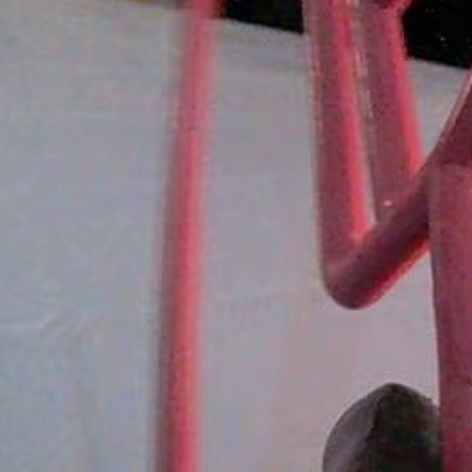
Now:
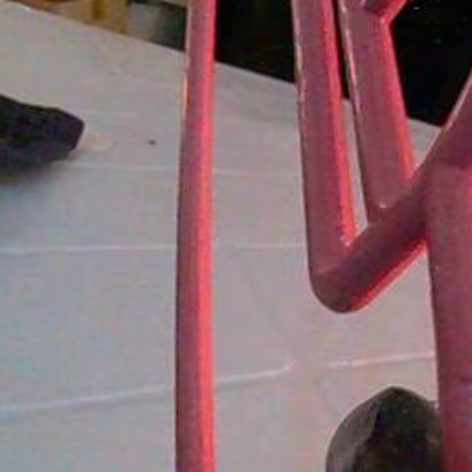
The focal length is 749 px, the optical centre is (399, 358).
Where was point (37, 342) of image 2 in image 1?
[127, 282]
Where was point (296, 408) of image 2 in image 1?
[372, 331]
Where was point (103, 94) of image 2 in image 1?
[148, 64]
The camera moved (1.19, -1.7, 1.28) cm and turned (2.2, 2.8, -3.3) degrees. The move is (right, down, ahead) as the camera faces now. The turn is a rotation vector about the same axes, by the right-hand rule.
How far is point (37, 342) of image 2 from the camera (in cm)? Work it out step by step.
Match in image 1: (127, 282)
Lens distortion: small
Without the rotation = (127, 282) rotated by (-2.2, -2.8, 3.3) degrees = (90, 293)
Shift in x = 90 - 37 = 53 px
Pixels from centre = 90 - 399 = -309 px
Depth = (focal length * move right - pixels from centre * move ahead) / shift = (749 * 1.19 - (-309) * 1.28) / 53 = (891.31 - (-395.52)) / 53 = 1286.83 / 53 = 24.3 cm
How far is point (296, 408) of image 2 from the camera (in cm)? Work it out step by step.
Match in image 1: (372, 331)
Lens distortion: small
Without the rotation = (372, 331) rotated by (-2.2, -2.8, 3.3) degrees = (336, 357)
Shift in y = 357 - 408 = -51 px
Pixels from centre = 357 - 358 = -1 px
Depth = (focal length * move down - pixels from centre * move ahead) / shift = (749 * (-1.7) - (-1) * 1.28) / (-51) = (-1273.3 - (-1.28)) / (-51) = -1272.02 / (-51) = 24.9 cm
